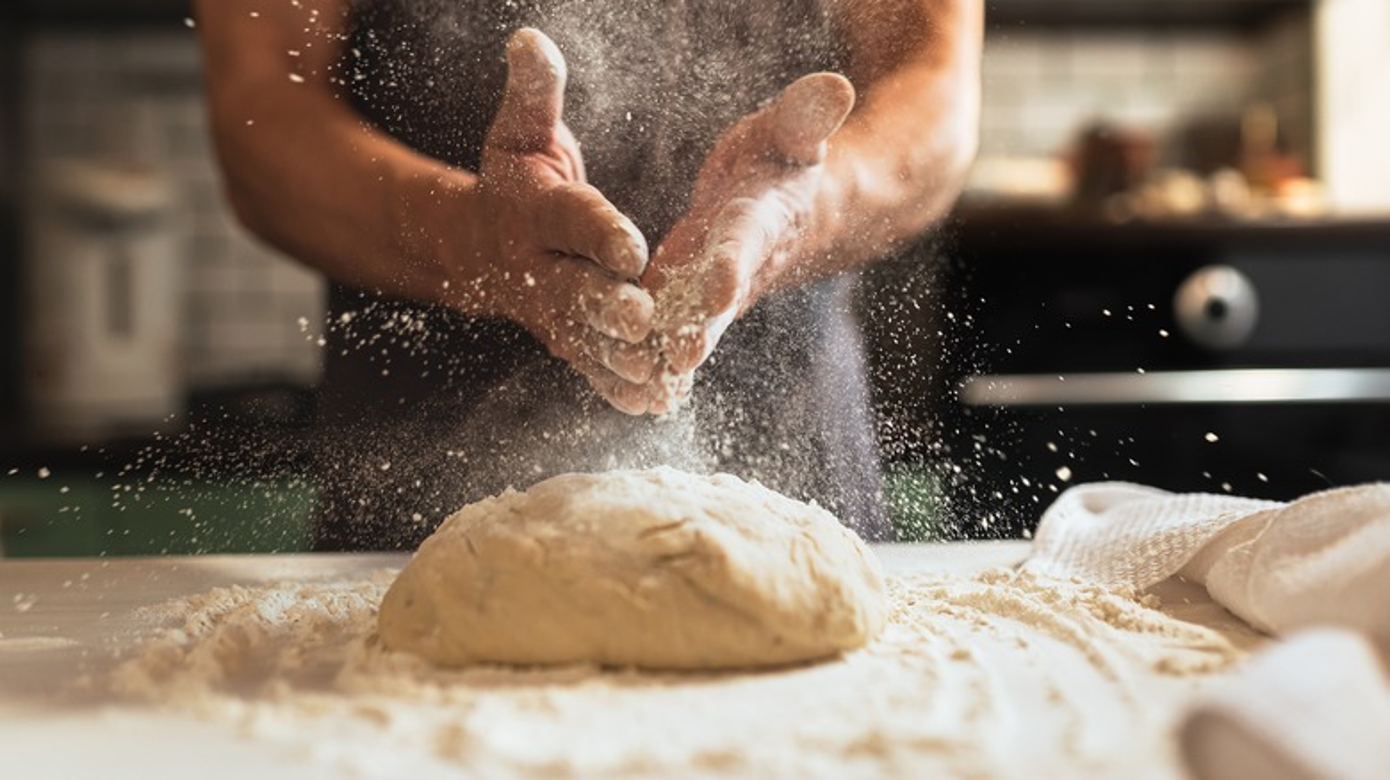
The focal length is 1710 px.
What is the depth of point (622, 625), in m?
0.826
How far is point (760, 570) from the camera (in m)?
0.837
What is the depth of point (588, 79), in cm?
108.2
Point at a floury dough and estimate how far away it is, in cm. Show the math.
Pixel: (638, 579)
Edge pixels: (392, 586), (881, 572)
Apparent span = √((881 − 392)² + (586 − 572)²) = 489 px
Physical span ≈ 24.0 cm
Depth = focal length × physical span ÷ apparent span = 1710 × 24.0 ÷ 489 = 83.9 cm
